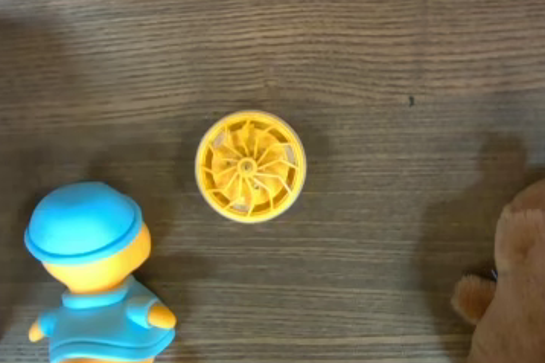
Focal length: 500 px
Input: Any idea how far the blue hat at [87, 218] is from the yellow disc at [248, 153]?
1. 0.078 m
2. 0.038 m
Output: 1. 0.078 m
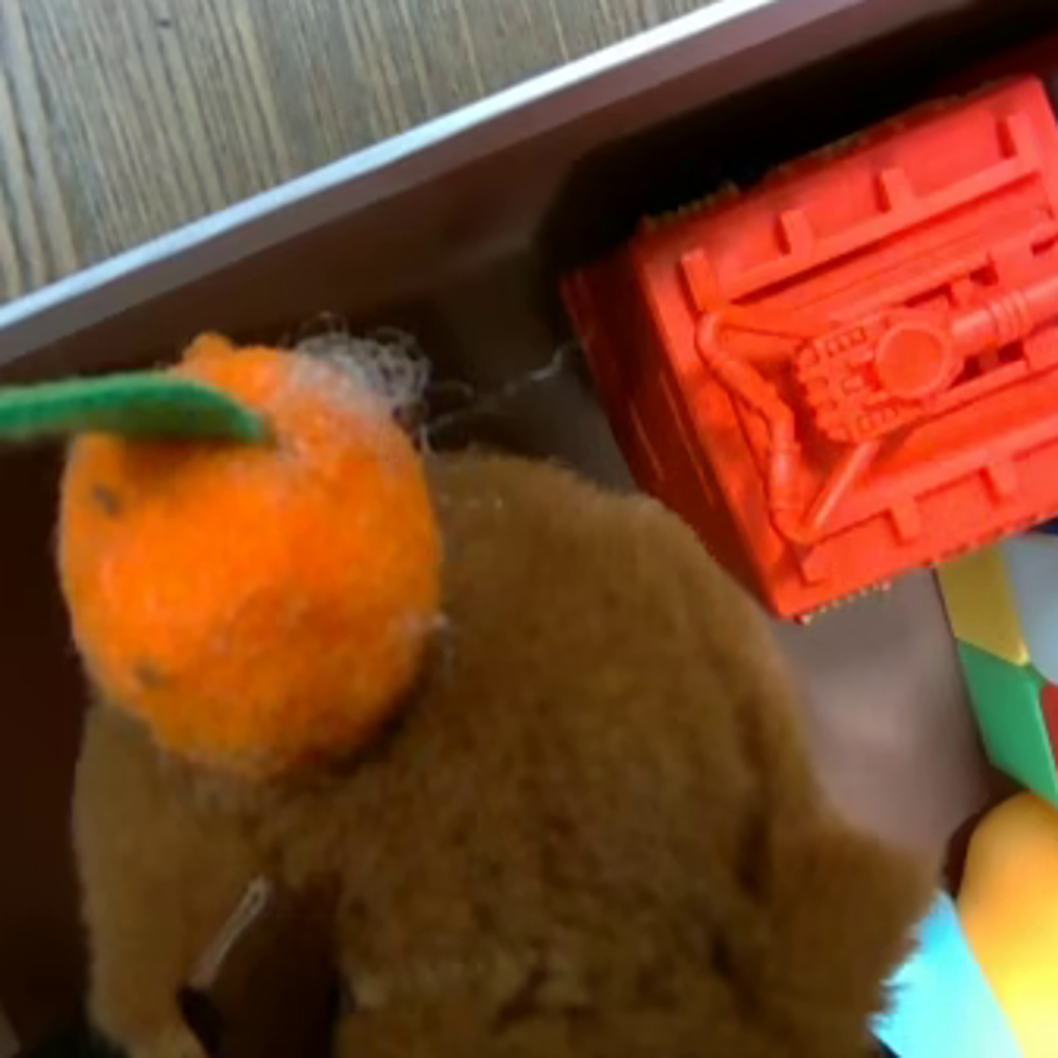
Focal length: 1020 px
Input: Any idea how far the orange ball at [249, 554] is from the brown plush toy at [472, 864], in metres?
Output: 0.027 m
